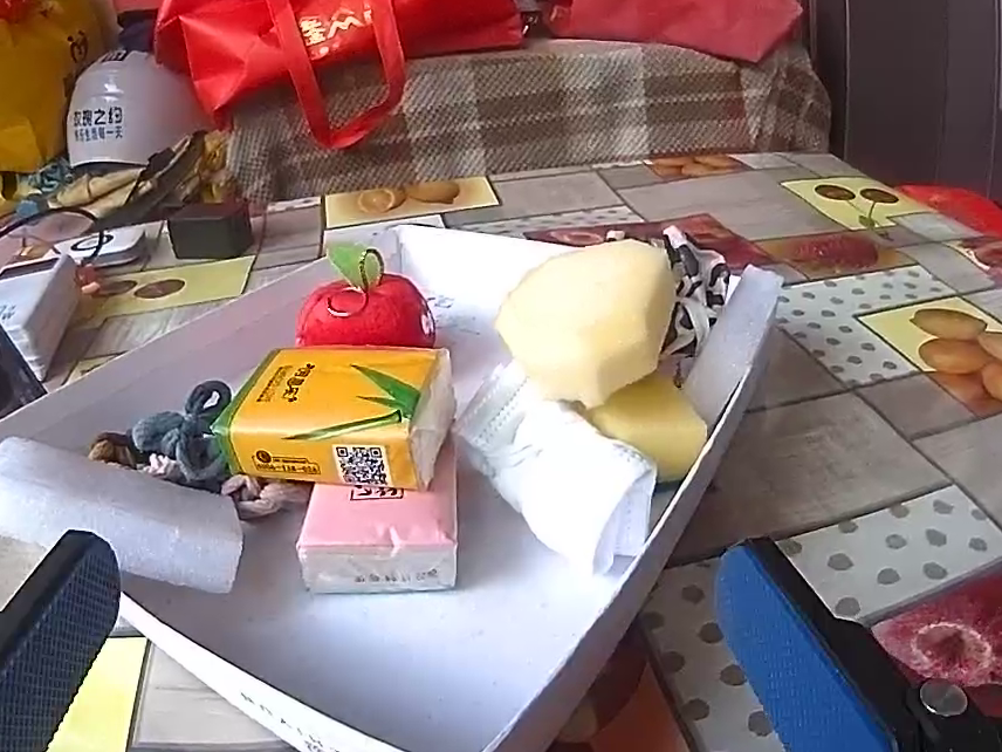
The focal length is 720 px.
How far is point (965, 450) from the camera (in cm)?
25.5
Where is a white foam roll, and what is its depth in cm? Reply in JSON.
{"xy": [105, 511], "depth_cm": 19.9}
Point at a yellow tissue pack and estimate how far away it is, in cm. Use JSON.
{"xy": [337, 419], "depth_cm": 22.8}
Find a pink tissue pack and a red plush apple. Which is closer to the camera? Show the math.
Pink tissue pack: at (378, 537), depth ≈ 21.6 cm
Red plush apple: at (362, 312), depth ≈ 33.3 cm
Depths: 21.6 < 33.3
Closer: pink tissue pack
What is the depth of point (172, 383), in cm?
34.5
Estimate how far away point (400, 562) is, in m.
0.216
